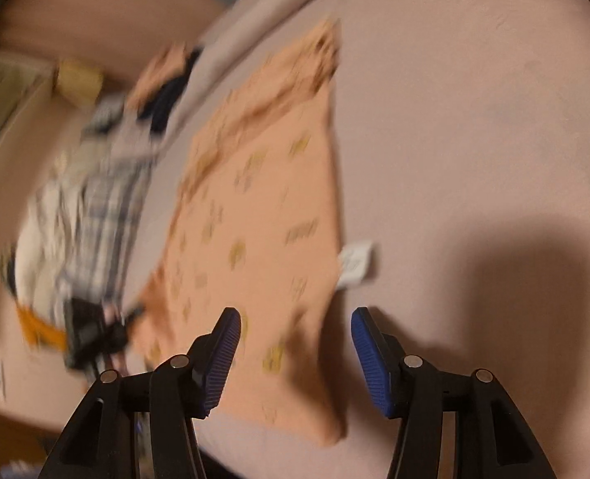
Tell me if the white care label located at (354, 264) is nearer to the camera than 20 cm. yes
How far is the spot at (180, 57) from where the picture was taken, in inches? 22.5 in
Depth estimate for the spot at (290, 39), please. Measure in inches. 12.9 in
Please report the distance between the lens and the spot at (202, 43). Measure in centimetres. 77.1 cm
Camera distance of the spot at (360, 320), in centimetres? 10.2 cm
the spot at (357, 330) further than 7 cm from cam yes
